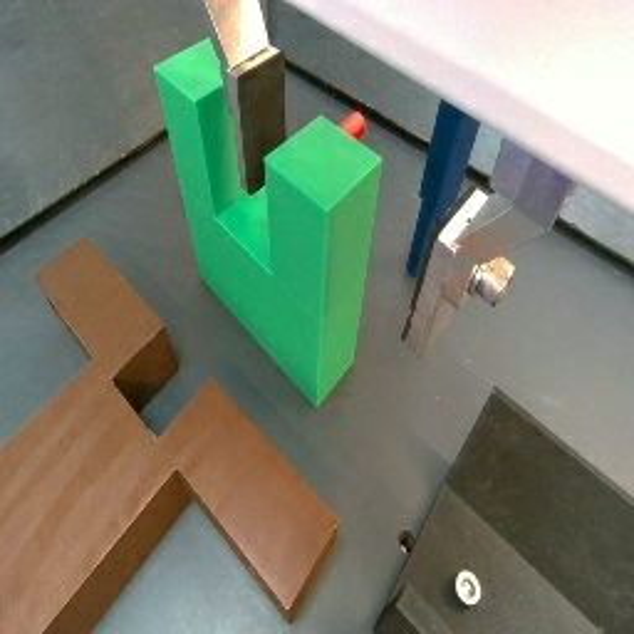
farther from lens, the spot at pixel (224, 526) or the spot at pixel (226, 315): the spot at pixel (226, 315)
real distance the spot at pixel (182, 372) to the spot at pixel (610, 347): 9.6in
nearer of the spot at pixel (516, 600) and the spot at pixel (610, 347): the spot at pixel (516, 600)
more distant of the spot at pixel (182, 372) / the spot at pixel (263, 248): the spot at pixel (182, 372)
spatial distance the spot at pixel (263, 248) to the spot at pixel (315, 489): 3.5in
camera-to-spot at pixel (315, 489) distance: 7.2in
